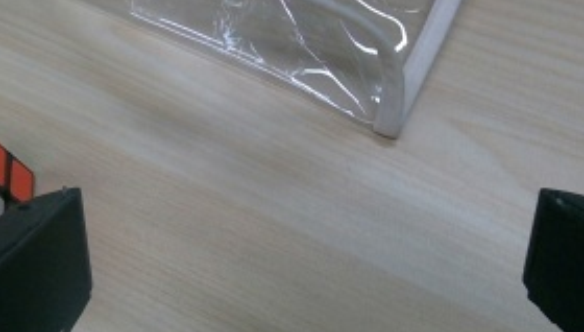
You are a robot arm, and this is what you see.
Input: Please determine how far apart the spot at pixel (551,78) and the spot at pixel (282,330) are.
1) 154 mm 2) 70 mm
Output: 1
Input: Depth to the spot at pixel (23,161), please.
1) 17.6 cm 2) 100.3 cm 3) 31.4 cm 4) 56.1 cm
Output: 1
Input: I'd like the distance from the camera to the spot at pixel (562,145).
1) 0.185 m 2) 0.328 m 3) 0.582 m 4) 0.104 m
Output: 1
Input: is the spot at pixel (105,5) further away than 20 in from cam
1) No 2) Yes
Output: 1
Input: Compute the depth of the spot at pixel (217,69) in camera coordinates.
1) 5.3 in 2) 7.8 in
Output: 2
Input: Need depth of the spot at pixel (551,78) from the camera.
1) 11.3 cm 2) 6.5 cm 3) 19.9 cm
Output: 3
